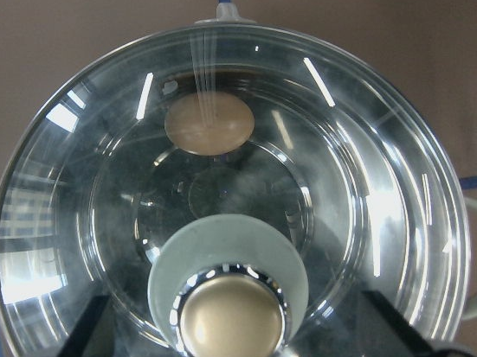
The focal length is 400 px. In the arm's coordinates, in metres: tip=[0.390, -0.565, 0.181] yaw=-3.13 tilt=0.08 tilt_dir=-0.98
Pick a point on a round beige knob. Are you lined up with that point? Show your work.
Round beige knob: at (231, 316)
Where the gripper would land: (232, 302)
Offset right in the image ≈ -0.001 m
Offset up in the image ≈ 0.002 m
Image right, in the arm's axes = (cos(yaw), sin(yaw)) = (cos(-3.13), sin(-3.13)) = (-1.000, -0.012)
Image up, in the arm's axes = (-sin(yaw), cos(yaw)) = (0.012, -1.000)
Move = offset right × image right + offset up × image up = -0.001 × (-1.000, -0.012) + 0.002 × (0.012, -1.000) = (0.001, -0.002) m
Goal = tip + move = (0.390, -0.565) + (0.001, -0.002) = (0.391, -0.567) m
Length of the move = √(0.001² + (-0.002)²) = 0.002 m
Lined up (within 0.02 m)? 0.002 < 0.02, so yes
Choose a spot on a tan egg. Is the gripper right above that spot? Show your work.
Tan egg: at (209, 124)
Where the gripper would land: (232, 302)
Offset right in the image ≈ -0.011 m
Offset up in the image ≈ 0.077 m
Image right, in the arm's axes = (cos(yaw), sin(yaw)) = (cos(-3.13), sin(-3.13)) = (-1.000, -0.012)
Image up, in the arm's axes = (-sin(yaw), cos(yaw)) = (0.012, -1.000)
Move = offset right × image right + offset up × image up = -0.011 × (-1.000, -0.012) + 0.077 × (0.012, -1.000) = (0.012, -0.077) m
Goal = tip + move = (0.390, -0.565) + (0.012, -0.077) = (0.402, -0.642) m
Length of the move = √(0.012² + (-0.077)²) = 0.078 m
Lined up (within 0.02 m)? 0.078 ≥ 0.02, so no
